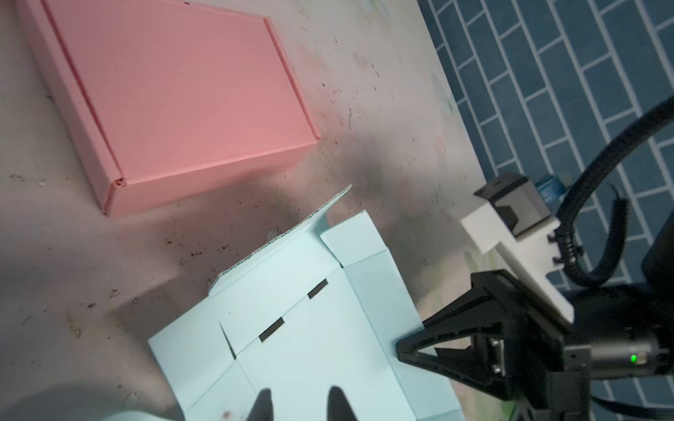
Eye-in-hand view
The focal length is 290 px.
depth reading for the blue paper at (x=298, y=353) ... 20.1 centimeters
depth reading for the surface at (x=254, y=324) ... 18.3 centimeters
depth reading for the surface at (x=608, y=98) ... 57.3 centimeters
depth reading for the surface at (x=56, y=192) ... 13.5 centimeters
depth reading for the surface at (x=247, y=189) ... 22.2 centimeters
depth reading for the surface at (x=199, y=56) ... 17.5 centimeters
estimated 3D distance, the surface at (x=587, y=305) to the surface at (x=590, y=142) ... 49.0 centimeters
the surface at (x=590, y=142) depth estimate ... 59.3 centimeters
